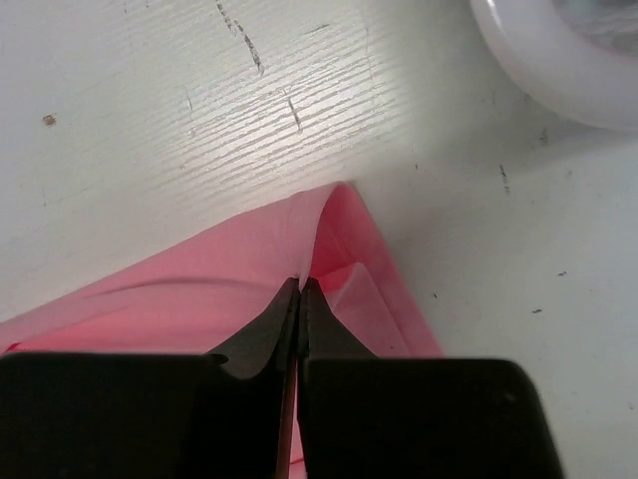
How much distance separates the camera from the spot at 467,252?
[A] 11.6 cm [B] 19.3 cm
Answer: [B]
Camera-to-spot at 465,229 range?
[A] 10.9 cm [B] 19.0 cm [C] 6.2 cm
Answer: [B]
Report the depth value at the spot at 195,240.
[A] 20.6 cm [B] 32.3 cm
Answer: [A]
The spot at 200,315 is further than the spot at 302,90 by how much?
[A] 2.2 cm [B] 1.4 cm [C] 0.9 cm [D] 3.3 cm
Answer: [D]
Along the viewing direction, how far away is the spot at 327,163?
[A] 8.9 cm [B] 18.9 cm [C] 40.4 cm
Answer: [B]
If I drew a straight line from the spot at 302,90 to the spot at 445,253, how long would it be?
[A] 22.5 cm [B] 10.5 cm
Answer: [B]
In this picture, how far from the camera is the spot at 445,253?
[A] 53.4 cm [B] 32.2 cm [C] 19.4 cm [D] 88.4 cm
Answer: [C]
